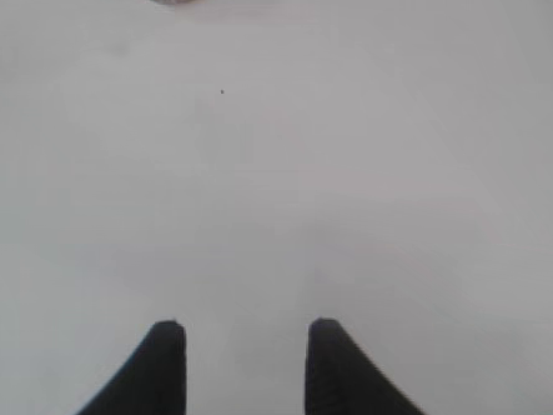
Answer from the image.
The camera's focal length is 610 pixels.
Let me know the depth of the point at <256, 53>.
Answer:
Roughly 337 millimetres from the viewpoint.
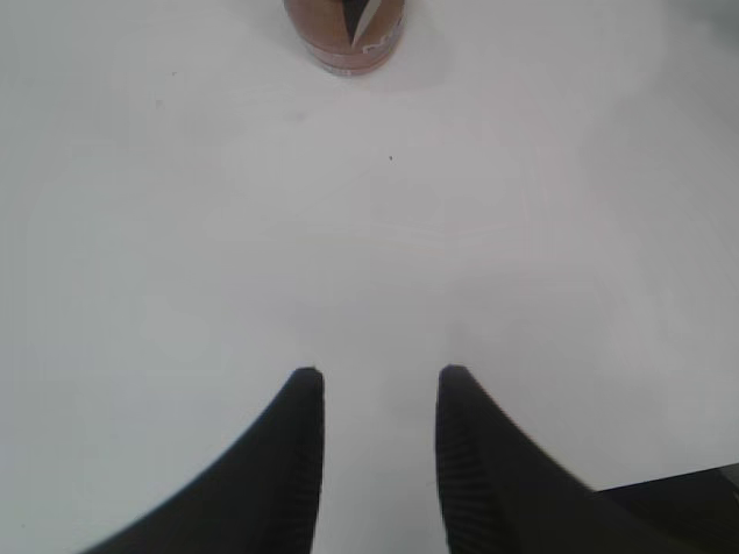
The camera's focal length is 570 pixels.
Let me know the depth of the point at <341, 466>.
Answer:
Roughly 373 millimetres from the viewpoint.
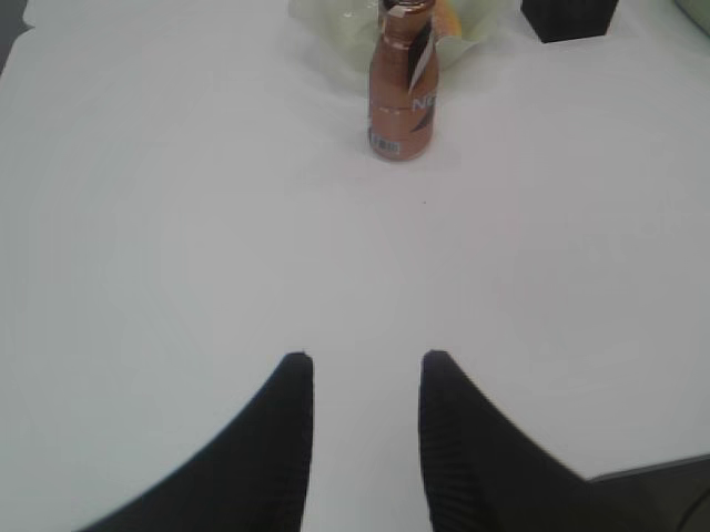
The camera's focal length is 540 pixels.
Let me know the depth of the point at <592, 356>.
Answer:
Roughly 379 millimetres from the viewpoint.
